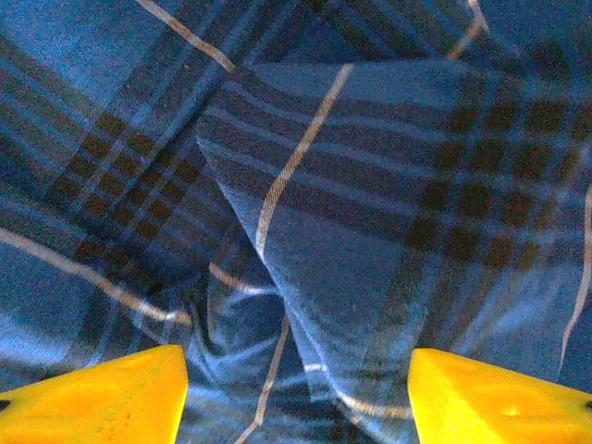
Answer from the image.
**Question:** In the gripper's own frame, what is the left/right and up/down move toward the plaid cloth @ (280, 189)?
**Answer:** left: 0.5cm; up: 3.8cm

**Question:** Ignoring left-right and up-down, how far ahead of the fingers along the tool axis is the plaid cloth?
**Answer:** roughly 2.9cm

